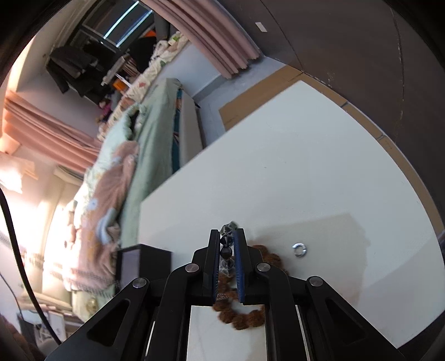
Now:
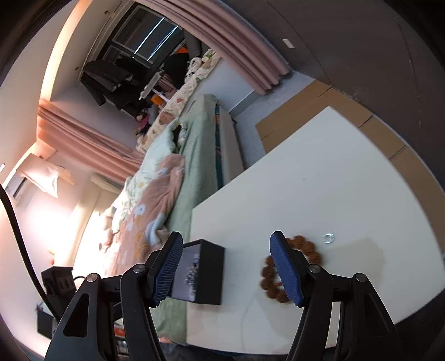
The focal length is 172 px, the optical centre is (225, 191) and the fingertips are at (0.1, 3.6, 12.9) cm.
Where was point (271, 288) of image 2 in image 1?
[225, 309]
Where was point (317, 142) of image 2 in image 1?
[282, 120]
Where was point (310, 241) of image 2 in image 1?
[276, 253]
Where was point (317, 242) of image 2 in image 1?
[285, 254]
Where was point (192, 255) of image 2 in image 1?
[133, 262]
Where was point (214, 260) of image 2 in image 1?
[157, 267]
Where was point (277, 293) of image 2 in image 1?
[234, 317]
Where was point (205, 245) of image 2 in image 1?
[145, 251]
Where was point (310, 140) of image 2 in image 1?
[273, 119]
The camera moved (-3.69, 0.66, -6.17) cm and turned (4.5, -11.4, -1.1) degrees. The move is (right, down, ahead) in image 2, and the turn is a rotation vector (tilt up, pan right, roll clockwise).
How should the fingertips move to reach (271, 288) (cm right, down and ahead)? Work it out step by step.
In image 1: (225, 309)
Lens distortion: too large to triangulate
Depth by eye ~ 19.9 cm
Right of the camera ~ 6.2 cm
Down from the camera ~ 13.1 cm
From the fingertips = (right, down, depth) - fingertips = (6.2, 13.1, 19.9) - (0.1, 3.6, 12.9) = (6.1, 9.5, 7.0) cm
Between the fingers? no
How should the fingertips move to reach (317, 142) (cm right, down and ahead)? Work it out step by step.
In image 1: (282, 120)
Lens distortion: too large to triangulate
Depth by eye ~ 26.2 cm
Right of the camera ~ 16.3 cm
Down from the camera ~ -8.7 cm
From the fingertips = (right, down, depth) - fingertips = (16.3, -8.7, 26.2) - (0.1, 3.6, 12.9) = (16.2, -12.3, 13.3) cm
Between the fingers? no
